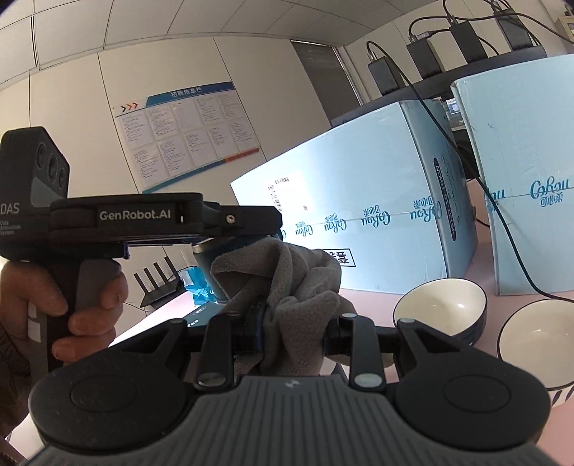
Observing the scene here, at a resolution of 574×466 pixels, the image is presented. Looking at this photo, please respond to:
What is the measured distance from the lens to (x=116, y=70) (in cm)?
147.4

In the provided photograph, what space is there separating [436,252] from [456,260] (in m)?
0.05

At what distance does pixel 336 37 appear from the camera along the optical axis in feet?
10.07

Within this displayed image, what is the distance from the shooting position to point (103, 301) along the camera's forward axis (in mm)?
128

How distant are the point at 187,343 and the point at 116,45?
100.85 inches

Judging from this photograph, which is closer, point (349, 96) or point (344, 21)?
point (344, 21)

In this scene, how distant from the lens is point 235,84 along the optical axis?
219.7 centimetres

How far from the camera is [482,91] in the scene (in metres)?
0.19

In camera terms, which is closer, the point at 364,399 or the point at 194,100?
the point at 364,399

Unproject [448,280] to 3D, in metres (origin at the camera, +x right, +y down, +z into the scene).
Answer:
(0.196, 0.052, 0.286)

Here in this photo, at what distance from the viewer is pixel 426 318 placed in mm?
287

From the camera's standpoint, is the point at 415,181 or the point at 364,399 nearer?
the point at 364,399

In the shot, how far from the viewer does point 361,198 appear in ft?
1.21

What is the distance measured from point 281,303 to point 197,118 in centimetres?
223.4

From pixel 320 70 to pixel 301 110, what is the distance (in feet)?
3.21

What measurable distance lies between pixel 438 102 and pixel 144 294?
177.5cm

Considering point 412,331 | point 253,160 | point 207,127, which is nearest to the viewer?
point 412,331

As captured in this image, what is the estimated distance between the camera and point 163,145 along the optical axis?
1761mm

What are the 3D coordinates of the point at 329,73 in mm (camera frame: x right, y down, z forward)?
(555, -2322, 3221)

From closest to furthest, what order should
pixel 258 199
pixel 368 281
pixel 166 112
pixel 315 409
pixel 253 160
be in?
pixel 315 409 → pixel 368 281 → pixel 258 199 → pixel 166 112 → pixel 253 160

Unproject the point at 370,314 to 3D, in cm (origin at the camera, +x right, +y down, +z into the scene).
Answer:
(12.0, 11.6, 38.0)

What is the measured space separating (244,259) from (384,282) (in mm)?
341

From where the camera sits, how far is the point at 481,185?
0.764 ft
